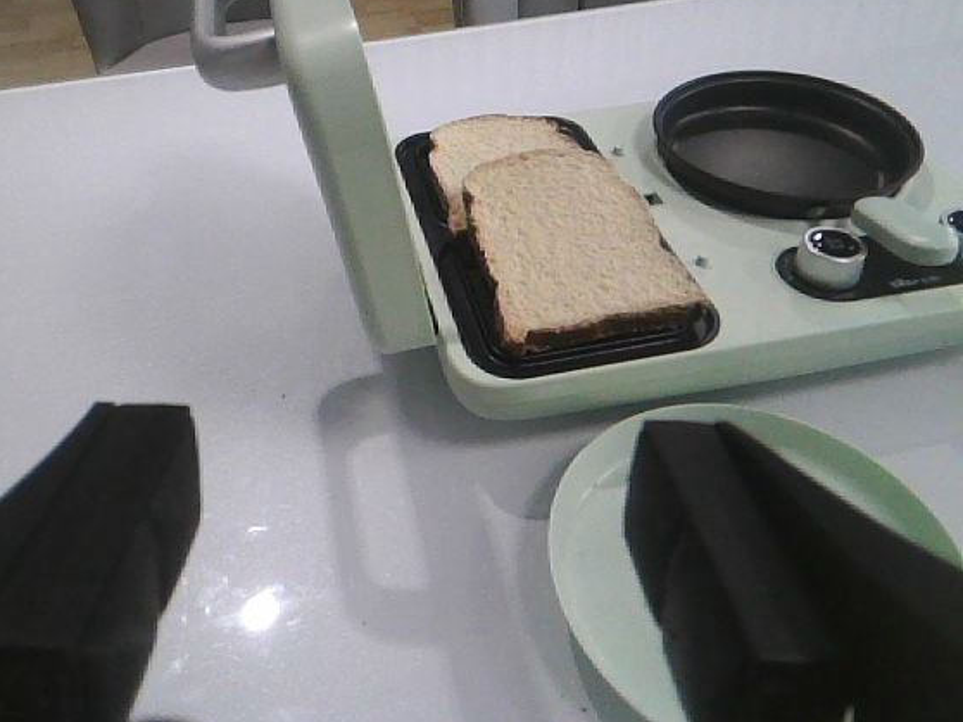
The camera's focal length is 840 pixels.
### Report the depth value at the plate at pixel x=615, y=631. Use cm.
37 cm.

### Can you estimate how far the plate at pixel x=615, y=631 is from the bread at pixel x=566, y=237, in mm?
200 mm.

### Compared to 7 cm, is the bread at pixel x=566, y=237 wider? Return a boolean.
True

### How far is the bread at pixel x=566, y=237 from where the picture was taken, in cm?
47 cm.

